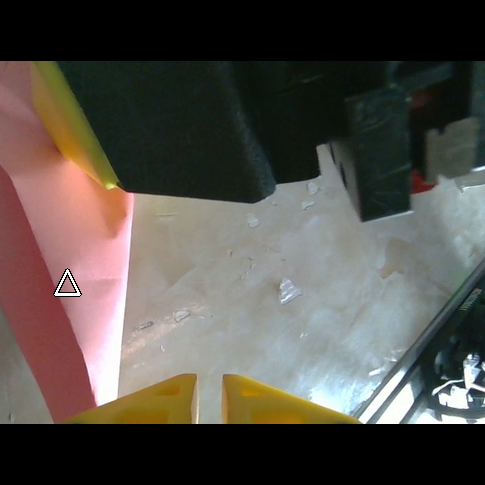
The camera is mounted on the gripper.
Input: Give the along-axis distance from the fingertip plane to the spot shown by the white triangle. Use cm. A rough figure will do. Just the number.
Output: 3
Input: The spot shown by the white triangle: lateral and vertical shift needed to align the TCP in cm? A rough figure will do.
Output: 5 to the left, 2 up
